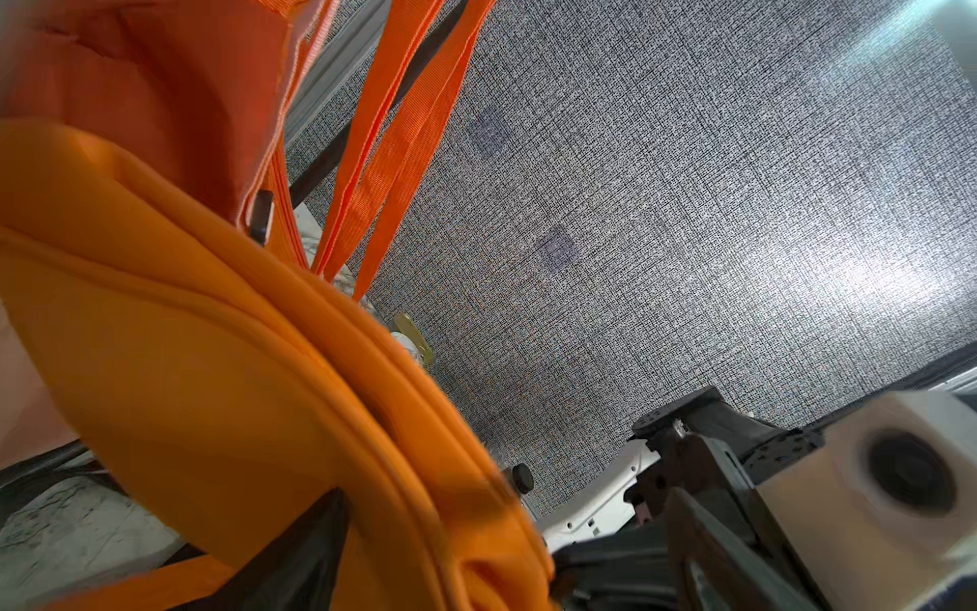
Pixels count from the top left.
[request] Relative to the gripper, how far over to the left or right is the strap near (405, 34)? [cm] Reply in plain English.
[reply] With respect to the gripper tips, the lateral displacement of the strap near (405, 34) is 5.8 cm to the left.
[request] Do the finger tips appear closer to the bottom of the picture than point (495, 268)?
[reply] Yes.
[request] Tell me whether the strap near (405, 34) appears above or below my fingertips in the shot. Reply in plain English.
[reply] The strap near (405, 34) appears above the fingertips in the shot.
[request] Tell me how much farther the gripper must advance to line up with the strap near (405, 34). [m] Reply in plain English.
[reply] Ignoring sideways offset, the strap near (405, 34) is ahead of the fingertips along the gripper's axis by 0.199 m.
